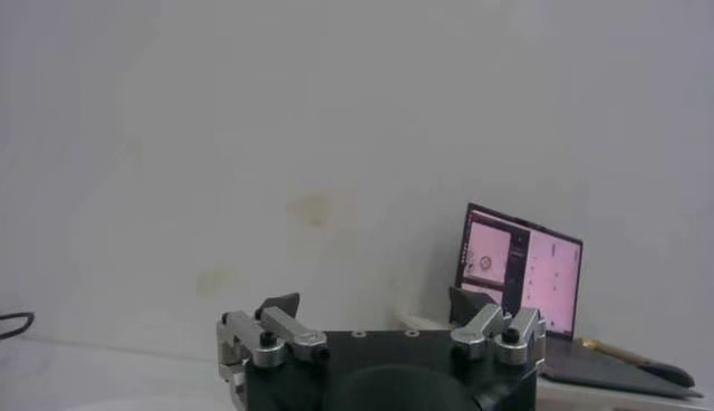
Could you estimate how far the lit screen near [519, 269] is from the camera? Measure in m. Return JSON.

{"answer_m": 0.814}

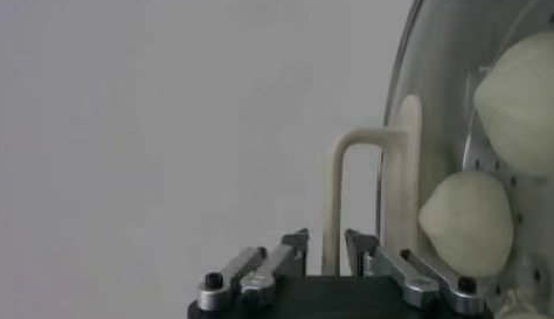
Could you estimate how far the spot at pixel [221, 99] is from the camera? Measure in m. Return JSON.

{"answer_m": 0.552}

